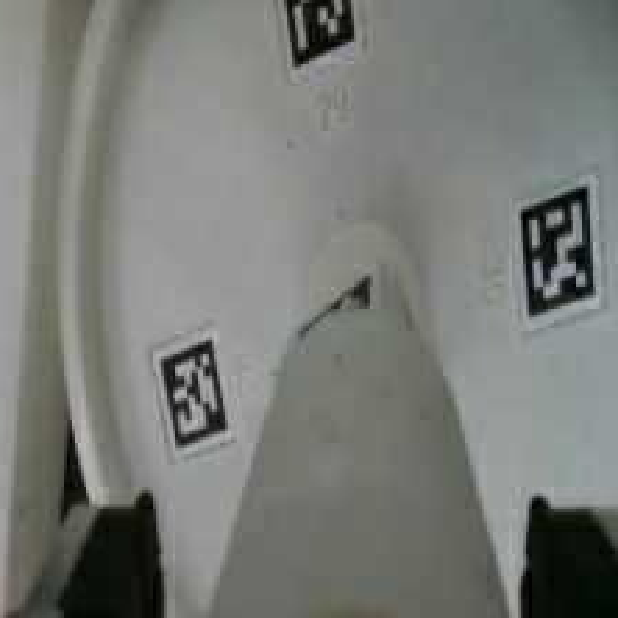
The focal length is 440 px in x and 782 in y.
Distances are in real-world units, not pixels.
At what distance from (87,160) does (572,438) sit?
163 millimetres

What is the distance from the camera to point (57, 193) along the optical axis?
139 mm

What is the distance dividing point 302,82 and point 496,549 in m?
0.110

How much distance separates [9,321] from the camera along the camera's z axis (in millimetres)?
137

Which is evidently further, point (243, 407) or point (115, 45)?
point (243, 407)

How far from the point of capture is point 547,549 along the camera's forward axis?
76mm

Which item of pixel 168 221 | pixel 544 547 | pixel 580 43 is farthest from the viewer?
pixel 168 221

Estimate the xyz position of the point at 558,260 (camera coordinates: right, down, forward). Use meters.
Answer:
(0.077, -0.008, 0.136)

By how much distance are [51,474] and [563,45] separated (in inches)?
7.44

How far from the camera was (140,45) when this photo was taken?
0.140 metres

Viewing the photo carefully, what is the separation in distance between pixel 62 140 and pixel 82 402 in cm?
4.9

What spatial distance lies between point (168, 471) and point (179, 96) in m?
0.076

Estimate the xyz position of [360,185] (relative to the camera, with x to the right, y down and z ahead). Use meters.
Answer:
(0.016, -0.022, 0.140)

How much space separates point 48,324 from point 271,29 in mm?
92

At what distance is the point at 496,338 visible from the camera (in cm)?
14.1

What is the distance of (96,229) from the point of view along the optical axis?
15.0cm

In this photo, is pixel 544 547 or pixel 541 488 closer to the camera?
pixel 544 547

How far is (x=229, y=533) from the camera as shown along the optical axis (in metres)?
0.164

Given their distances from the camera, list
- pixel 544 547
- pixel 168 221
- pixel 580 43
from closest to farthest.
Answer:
pixel 544 547 < pixel 580 43 < pixel 168 221

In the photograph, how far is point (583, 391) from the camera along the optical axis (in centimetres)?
14.0

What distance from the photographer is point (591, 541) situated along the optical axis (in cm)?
7.2

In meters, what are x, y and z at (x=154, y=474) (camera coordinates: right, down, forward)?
(-0.057, 0.035, 0.164)

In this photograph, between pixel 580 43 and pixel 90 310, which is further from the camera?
pixel 90 310
